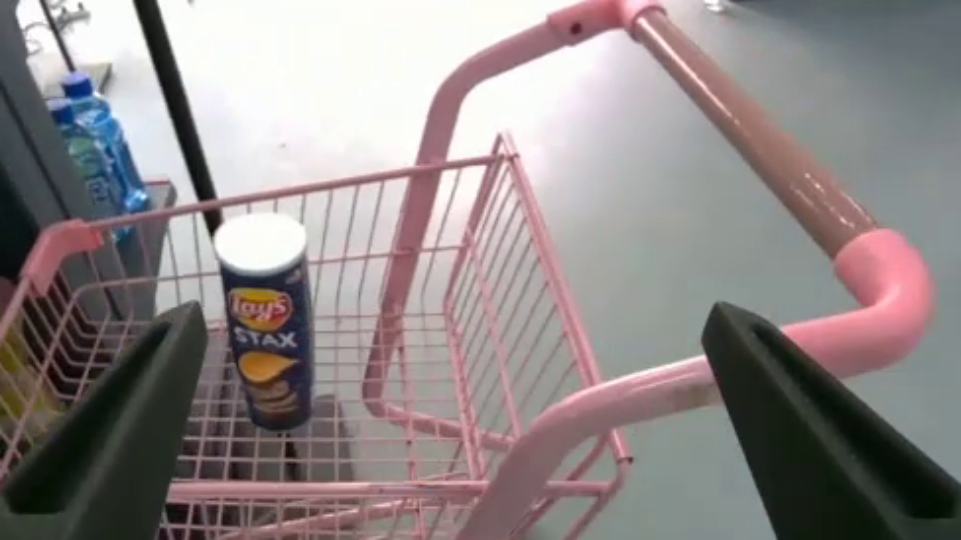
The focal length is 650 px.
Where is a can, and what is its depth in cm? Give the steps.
Pixel: (260, 239)
Edges: (229, 324), (311, 319)
Apparent span = sqrt((311 - 229)**2 + (324 - 319)**2) = 82 px
True span ~ 6.4 cm
Distance = focal length * true span / apparent span = 650 * 6.4 / 82 = 50.7 cm
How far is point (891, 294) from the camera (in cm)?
27.6
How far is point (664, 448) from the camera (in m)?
1.22
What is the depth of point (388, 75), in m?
2.53
